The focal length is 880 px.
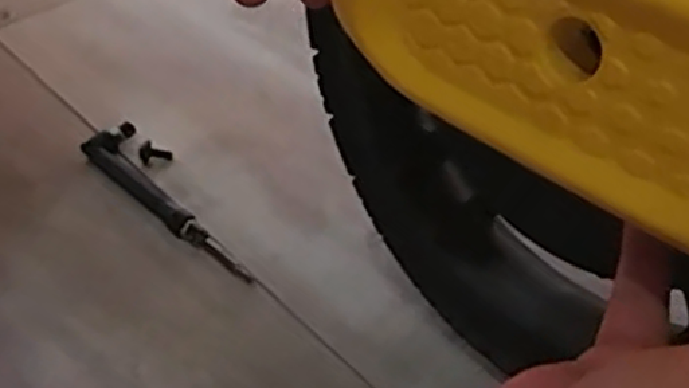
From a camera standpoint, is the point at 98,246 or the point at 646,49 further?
the point at 98,246

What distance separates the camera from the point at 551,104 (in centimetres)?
24.1

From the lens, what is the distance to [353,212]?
518 millimetres

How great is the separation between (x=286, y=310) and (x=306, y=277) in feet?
0.083

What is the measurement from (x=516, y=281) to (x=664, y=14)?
0.232 meters

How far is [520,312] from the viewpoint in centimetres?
41.1

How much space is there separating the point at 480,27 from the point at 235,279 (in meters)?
0.269

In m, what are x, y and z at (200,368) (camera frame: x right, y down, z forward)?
(-0.073, 0.088, 0.445)

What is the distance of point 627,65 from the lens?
22.0 cm

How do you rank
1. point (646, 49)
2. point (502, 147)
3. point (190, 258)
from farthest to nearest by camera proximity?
point (190, 258)
point (502, 147)
point (646, 49)

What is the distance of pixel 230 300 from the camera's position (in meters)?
0.474

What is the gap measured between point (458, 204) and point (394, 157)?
4.2 centimetres

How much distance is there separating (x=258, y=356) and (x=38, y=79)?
265mm

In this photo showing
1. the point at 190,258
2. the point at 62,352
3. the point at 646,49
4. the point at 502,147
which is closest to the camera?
the point at 646,49

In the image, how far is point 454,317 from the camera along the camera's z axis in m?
0.442

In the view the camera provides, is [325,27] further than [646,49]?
Yes

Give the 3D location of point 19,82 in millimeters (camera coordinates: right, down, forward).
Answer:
(-215, -74, 590)

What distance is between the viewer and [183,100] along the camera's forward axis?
1.889 ft

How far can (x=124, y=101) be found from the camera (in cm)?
57.0

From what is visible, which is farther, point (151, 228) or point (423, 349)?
point (151, 228)

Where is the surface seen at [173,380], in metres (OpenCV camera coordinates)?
(-0.085, 0.093, 0.440)

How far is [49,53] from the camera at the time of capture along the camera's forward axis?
60.8 cm
